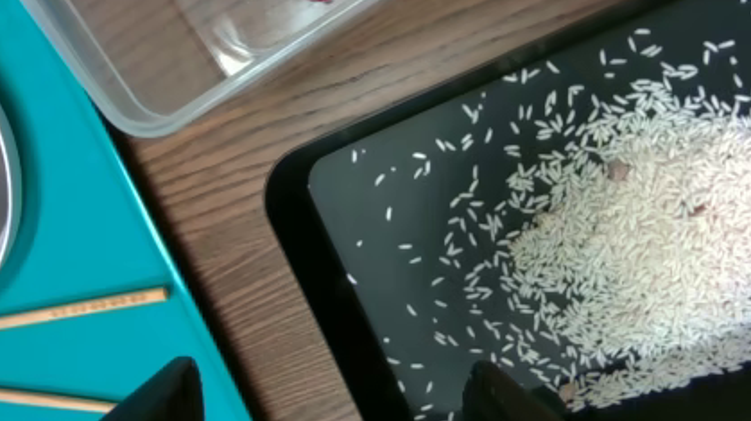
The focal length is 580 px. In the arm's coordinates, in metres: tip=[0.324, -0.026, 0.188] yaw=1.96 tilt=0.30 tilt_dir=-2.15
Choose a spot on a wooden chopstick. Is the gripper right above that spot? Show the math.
Wooden chopstick: pixel (149, 296)
Where the gripper would land: (401, 179)
Error right in the image ≈ -0.136 m
Error up in the image ≈ -0.071 m
Image right, in the arm's axes = (cos(yaw), sin(yaw)) = (cos(1.96), sin(1.96)) = (-0.379, 0.925)
Image up, in the arm's axes = (-sin(yaw), cos(yaw)) = (-0.925, -0.379)
Move = error right × image right + error up × image up = -0.136 × (-0.379, 0.925) + (-0.071) × (-0.925, -0.379) = (0.117, -0.099) m
Target = tip + move = (0.324, -0.026) + (0.117, -0.099) = (0.441, -0.125) m
Length of the move = √(0.117² + (-0.099)²) = 0.153 m
Lined up (within 0.02 m)? 0.153 ≥ 0.02, so no
